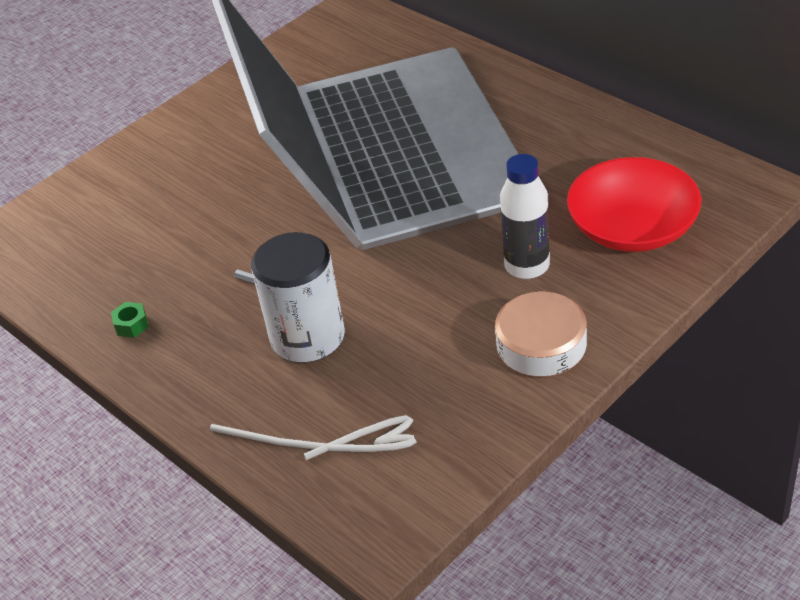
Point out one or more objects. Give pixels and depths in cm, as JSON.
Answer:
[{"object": "nut", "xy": [127, 314], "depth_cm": 132.0}, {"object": "bottle", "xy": [524, 219], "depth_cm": 125.2}]

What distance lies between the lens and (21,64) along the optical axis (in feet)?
9.394

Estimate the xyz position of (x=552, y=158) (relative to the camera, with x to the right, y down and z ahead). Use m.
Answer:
(0.168, -0.156, 1.437)

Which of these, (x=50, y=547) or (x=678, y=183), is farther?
(x=50, y=547)

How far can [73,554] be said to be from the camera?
191.5 cm

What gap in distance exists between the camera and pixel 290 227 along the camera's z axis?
1400mm

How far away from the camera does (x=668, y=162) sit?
1.412 meters

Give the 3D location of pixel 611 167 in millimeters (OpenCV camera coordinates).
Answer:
(222, -139, 1368)

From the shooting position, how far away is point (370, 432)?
1.184 m

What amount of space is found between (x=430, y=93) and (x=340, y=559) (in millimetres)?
637

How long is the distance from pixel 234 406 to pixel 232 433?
37mm

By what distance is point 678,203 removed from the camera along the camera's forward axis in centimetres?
134.3

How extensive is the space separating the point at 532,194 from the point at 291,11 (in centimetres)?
178.8

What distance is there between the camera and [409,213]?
54.20 inches

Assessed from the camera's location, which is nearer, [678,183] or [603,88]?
[678,183]

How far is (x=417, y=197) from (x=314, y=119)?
19.5 centimetres

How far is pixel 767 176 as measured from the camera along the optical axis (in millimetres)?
1379

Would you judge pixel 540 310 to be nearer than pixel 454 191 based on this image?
Yes
